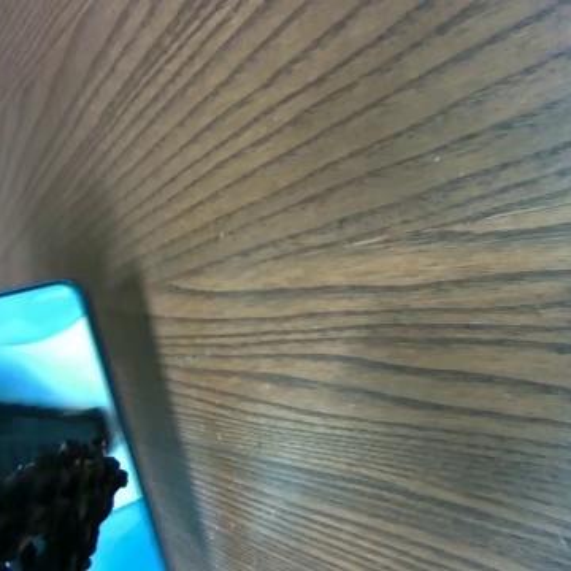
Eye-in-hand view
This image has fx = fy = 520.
### Looking down from my wrist, is the phone off to my left? Reply YES or NO.
YES

### How far must the end effector move forward until its tips are level with the phone?
roughly 99 millimeters

